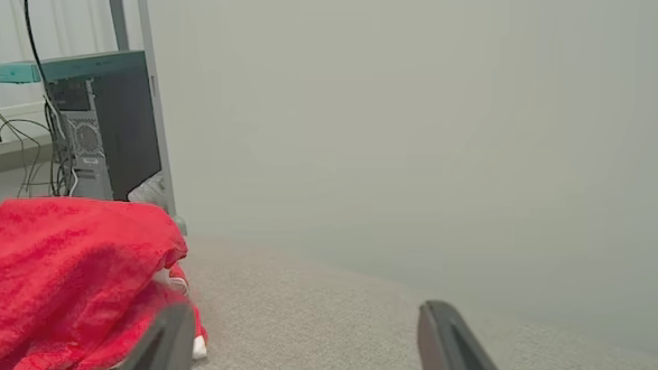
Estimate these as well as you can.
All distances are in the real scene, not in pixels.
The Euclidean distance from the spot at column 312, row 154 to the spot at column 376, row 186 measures 0.11 m.
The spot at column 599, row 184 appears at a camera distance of 0.62 m.
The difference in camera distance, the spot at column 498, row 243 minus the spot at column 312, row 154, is -0.13 m.
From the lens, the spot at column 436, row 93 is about 0.70 m away.
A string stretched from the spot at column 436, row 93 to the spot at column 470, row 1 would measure 0.11 m.
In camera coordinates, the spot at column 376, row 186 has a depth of 0.77 m.
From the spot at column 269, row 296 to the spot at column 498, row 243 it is 0.35 m.
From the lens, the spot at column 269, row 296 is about 0.45 m away.
